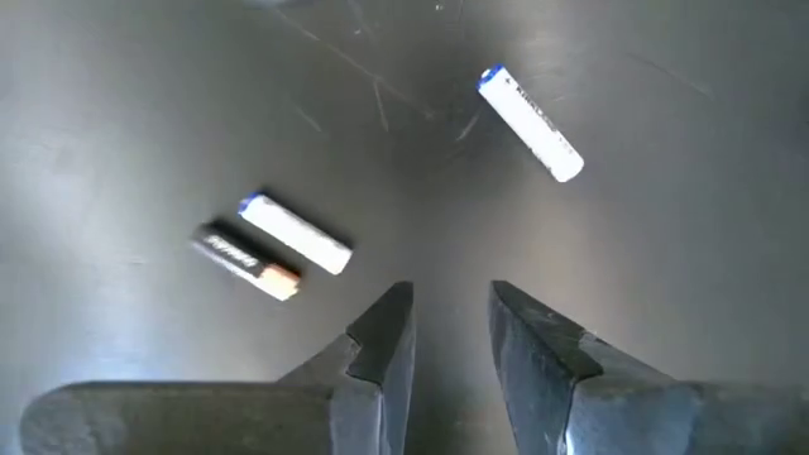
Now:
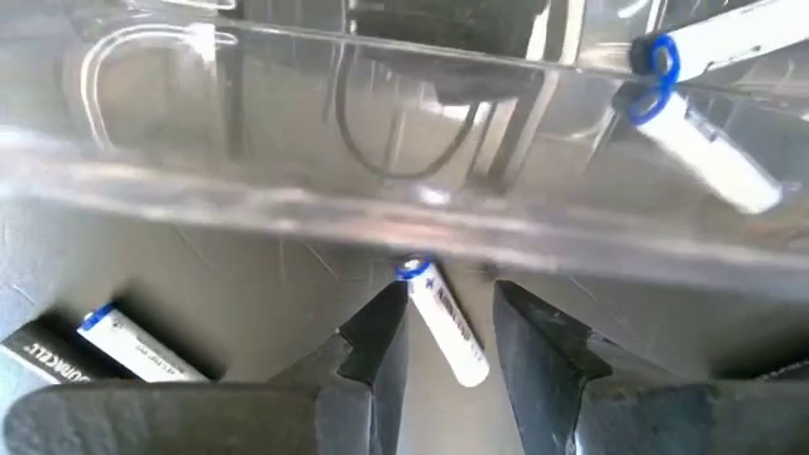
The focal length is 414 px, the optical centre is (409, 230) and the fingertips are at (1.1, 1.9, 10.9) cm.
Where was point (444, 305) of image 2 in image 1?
[525, 99]
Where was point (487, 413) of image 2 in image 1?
[591, 215]
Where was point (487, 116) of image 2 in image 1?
out of view
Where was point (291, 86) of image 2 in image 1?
out of view
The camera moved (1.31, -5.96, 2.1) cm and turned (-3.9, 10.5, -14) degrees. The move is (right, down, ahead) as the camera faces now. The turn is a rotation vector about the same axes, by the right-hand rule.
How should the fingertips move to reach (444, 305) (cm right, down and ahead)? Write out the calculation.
Match in image 1: (525, 99)
Lens distortion: small
Corrected for the turn = (525, 99) rotated by (3.9, -10.5, 14) degrees = (479, 96)
Parallax in y = 96 - 305 = -209 px
Pixels from centre = 96 - 230 = -134 px
Depth = (focal length * move down - pixels from centre * move ahead) / parallax = (414 * (-5.96) - (-134) * 2.1) / (-209) = (-2467.44 - (-281.4)) / (-209) = -2186.04 / (-209) = 10.5 cm
Right of the camera = (x - centre x) * depth / focal length = (444 - 409) * 10.5 / 414 = 0.9 cm
Down from the camera = (y - centre y) * depth / focal length = (305 - 230) * 10.5 / 414 = 1.9 cm
Offset = (right, down, depth) - fingertips = (0.9, 1.9, 10.5) - (1.1, 1.9, 10.9) = (-0.2, 0.0, -0.4) cm
Would closing now pinch that exact spot? yes
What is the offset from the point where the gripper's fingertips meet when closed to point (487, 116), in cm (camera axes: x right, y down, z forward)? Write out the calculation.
Match in image 1: out of view, so can't triangulate
Depth by eye ≈ 10.0 cm
Right of the camera = (x - centre x) * depth / focal length = (487 - 409) * 10.0 / 414 = 1.9 cm
Down from the camera = (y - centre y) * depth / focal length = (116 - 230) * 10.0 / 414 = -2.8 cm
Offset = (right, down, depth) - fingertips = (1.9, -2.8, 10.0) - (1.1, 1.9, 10.9) = (0.8, -4.7, -0.9) cm
Would closing now pinch that exact spot? no
